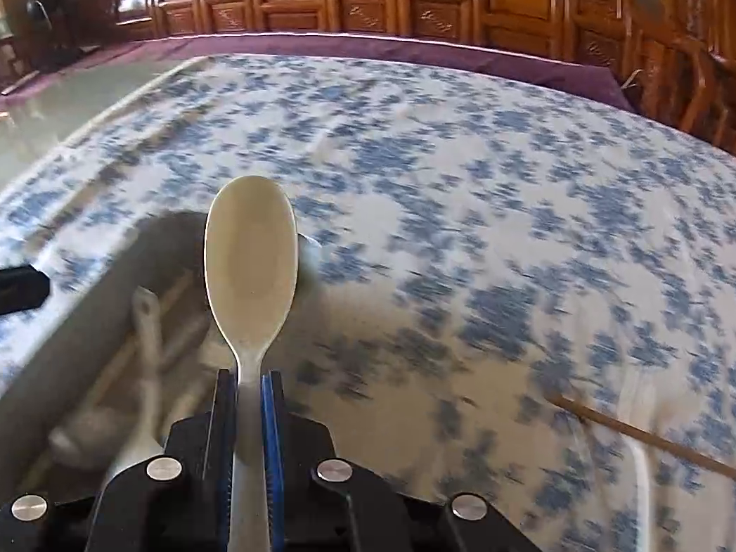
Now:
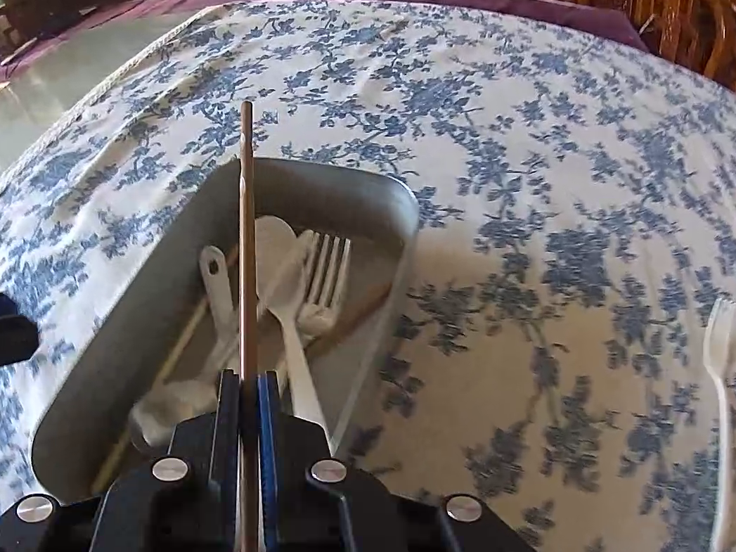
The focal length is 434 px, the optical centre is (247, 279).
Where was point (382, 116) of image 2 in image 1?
[329, 174]
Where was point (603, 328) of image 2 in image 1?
[518, 383]
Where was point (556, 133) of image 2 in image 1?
[502, 192]
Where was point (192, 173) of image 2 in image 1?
[147, 221]
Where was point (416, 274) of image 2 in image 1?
[328, 326]
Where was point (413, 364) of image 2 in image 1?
[314, 409]
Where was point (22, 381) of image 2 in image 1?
out of view
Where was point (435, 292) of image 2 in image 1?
[345, 343]
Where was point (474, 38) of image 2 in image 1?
[438, 97]
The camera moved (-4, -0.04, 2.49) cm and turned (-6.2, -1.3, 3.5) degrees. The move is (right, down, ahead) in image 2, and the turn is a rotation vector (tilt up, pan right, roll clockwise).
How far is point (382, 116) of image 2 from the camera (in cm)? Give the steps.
Same point in image 1: (329, 174)
Lens distortion: too large to triangulate
Depth by eye ~ 33.1 cm
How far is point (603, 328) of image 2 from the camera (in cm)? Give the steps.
Same point in image 1: (518, 383)
Lens distortion: too large to triangulate
Depth by eye ~ 18.2 cm
